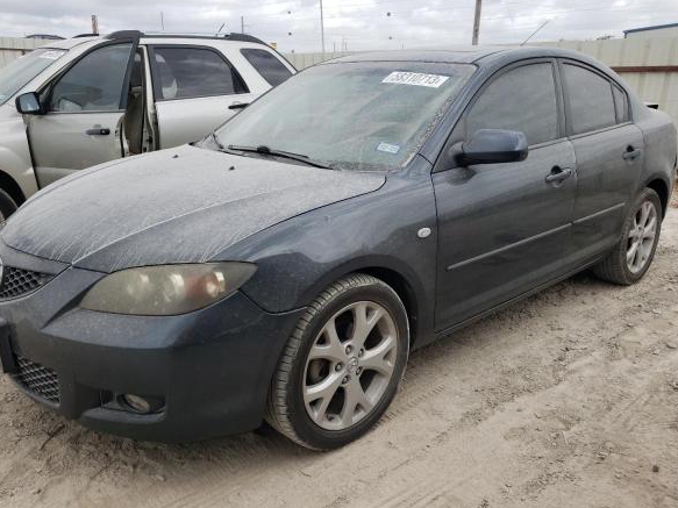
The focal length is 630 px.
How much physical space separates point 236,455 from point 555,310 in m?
2.50

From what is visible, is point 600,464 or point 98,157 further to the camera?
point 98,157

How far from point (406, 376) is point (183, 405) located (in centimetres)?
145

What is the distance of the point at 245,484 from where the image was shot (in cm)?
246

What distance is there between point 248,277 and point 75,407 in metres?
0.78

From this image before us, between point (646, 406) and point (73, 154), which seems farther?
point (73, 154)

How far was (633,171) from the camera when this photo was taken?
13.7ft

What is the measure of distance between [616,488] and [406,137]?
174 cm

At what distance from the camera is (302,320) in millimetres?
2358

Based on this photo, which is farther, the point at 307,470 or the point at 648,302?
the point at 648,302

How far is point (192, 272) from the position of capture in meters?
2.20

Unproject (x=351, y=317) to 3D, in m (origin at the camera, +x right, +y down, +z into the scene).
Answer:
(0.05, 0.27, 2.62)

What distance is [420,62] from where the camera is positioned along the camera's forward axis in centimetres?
344

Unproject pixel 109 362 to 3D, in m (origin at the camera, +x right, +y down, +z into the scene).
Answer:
(-0.78, 0.37, 2.14)

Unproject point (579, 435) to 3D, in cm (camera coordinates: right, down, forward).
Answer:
(106, 80, 280)

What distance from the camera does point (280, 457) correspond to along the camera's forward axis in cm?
263

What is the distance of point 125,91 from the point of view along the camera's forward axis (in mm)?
5422

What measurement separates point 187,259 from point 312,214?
53cm

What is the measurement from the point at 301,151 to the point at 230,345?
130 cm

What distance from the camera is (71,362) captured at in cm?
220

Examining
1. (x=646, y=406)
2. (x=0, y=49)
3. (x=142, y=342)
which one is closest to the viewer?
(x=142, y=342)

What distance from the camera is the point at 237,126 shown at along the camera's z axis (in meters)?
3.76

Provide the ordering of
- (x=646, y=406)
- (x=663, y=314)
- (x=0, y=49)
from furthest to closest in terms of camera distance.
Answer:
(x=0, y=49) → (x=663, y=314) → (x=646, y=406)
